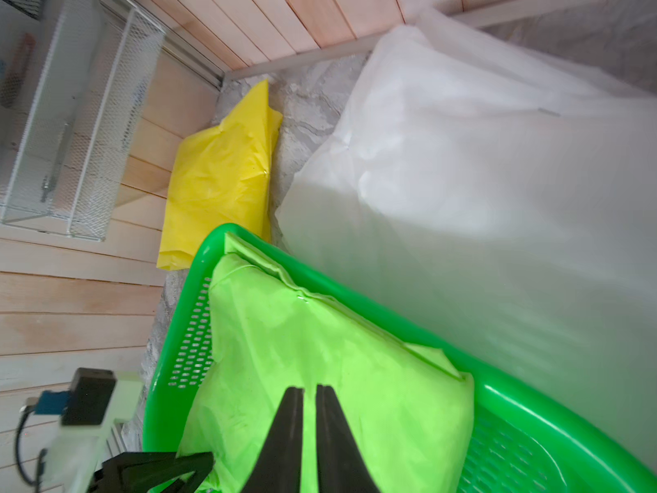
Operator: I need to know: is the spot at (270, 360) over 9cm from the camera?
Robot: yes
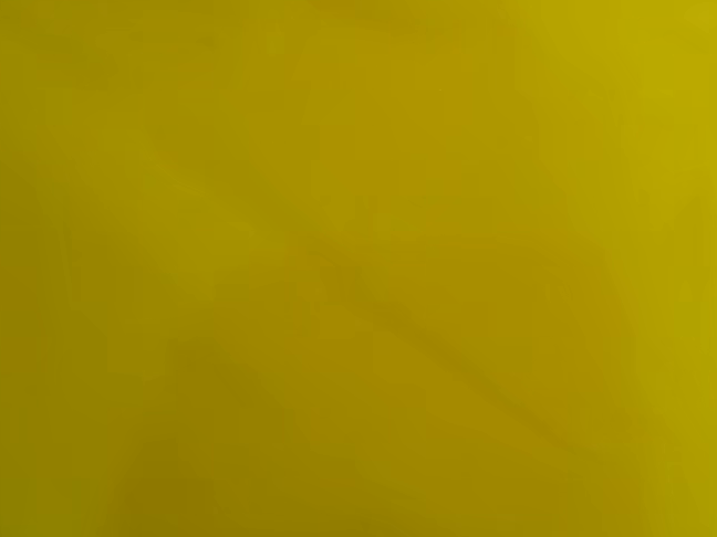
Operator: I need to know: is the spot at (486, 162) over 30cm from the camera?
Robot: no
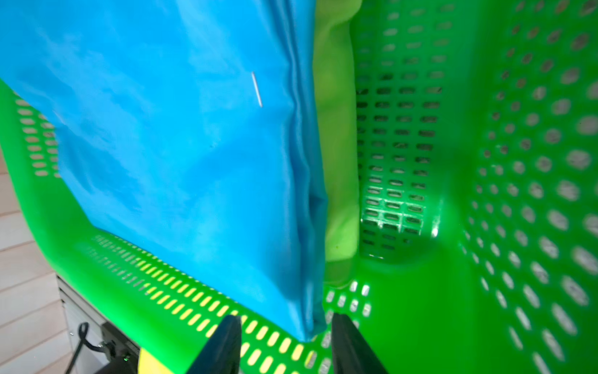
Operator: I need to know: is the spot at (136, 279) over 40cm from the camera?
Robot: no
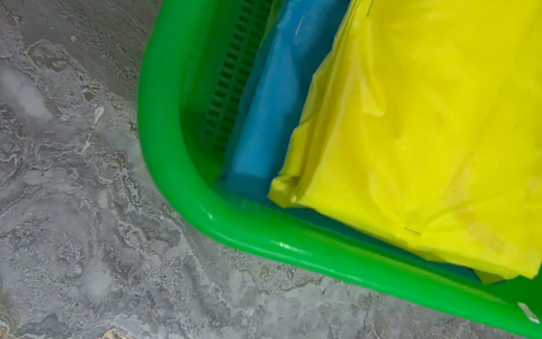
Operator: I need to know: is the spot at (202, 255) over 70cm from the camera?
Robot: no
